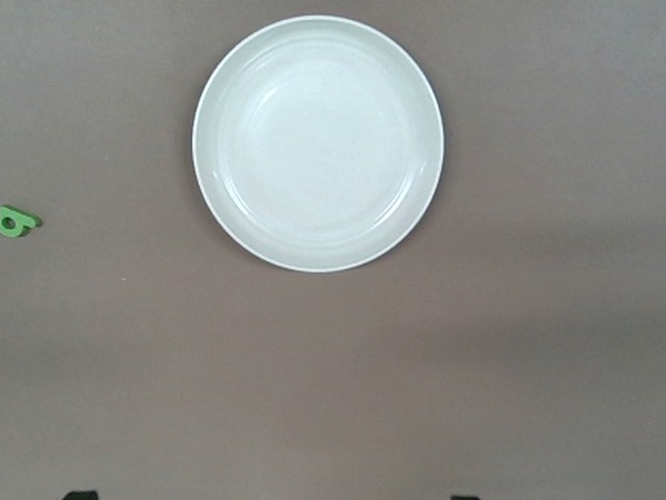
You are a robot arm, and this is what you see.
In the depth comparison of point column 197, row 159 and point column 559, row 345, the closer one is point column 197, row 159.
Looking through the camera, point column 626, row 14 is about 48.3cm away.
The beige plate at column 316, row 145 lies at roughly 49.5cm from the camera.
As far as I can tell, point column 462, row 156 is 50.5cm from the camera.
The camera sees point column 463, row 253 at a depth of 52.5cm.
